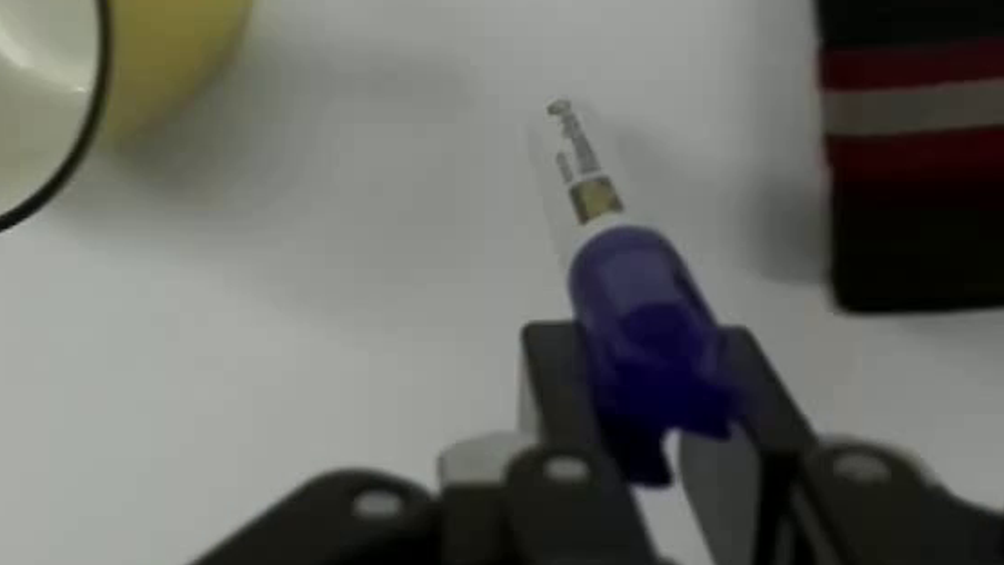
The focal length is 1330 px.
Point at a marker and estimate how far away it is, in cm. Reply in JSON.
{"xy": [652, 333], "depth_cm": 15.6}
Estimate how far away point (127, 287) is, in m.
0.37
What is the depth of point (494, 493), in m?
0.13
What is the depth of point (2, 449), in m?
0.40
